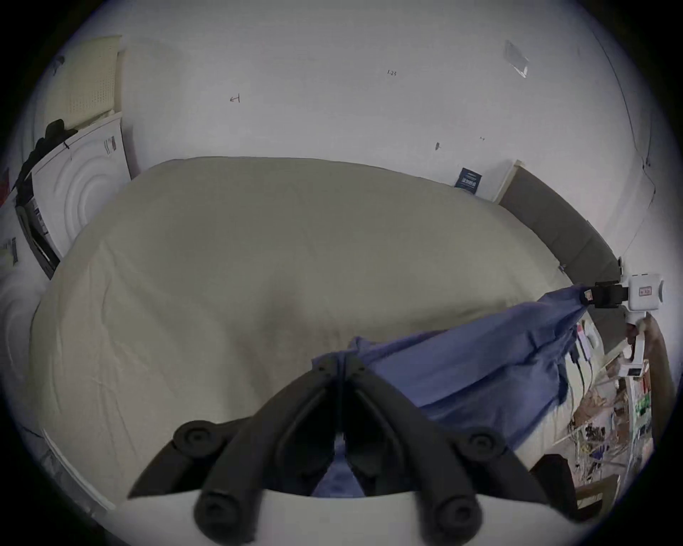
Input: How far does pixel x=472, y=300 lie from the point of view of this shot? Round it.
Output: Roughly 35 centimetres
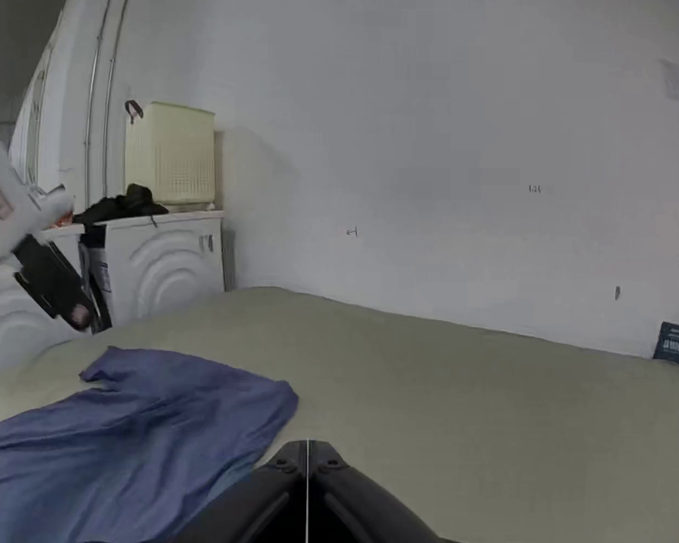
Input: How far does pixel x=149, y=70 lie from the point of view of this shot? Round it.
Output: Roughly 157 centimetres
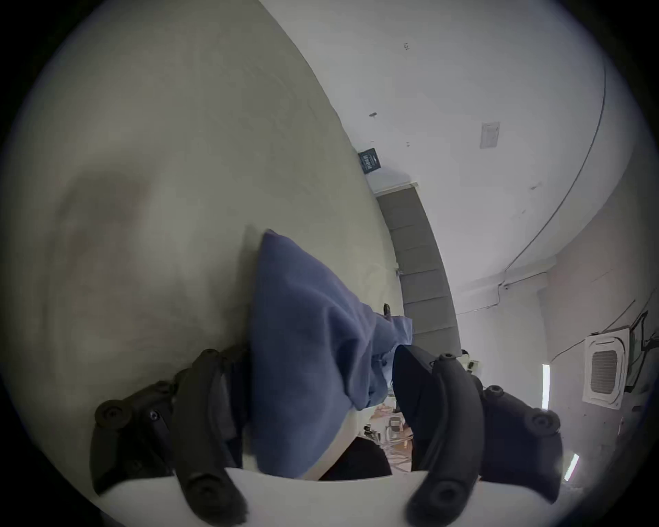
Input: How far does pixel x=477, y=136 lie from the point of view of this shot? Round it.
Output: Roughly 76 centimetres
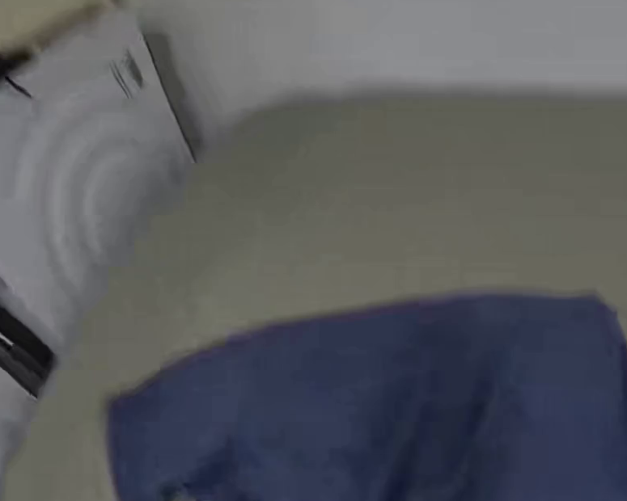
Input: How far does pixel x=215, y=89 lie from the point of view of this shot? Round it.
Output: Roughly 104 centimetres
